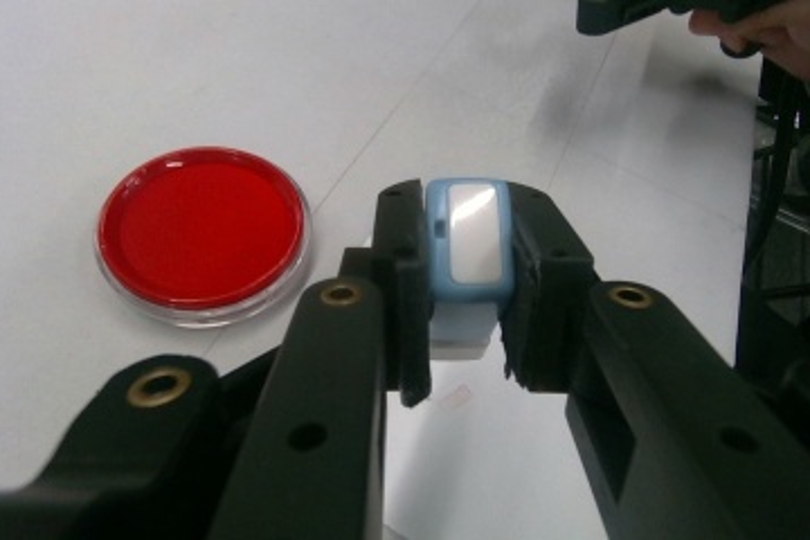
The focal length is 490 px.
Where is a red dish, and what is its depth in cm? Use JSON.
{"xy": [201, 232], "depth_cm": 18.9}
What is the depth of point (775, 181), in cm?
37.2
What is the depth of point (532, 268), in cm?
8.7
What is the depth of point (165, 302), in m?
0.17
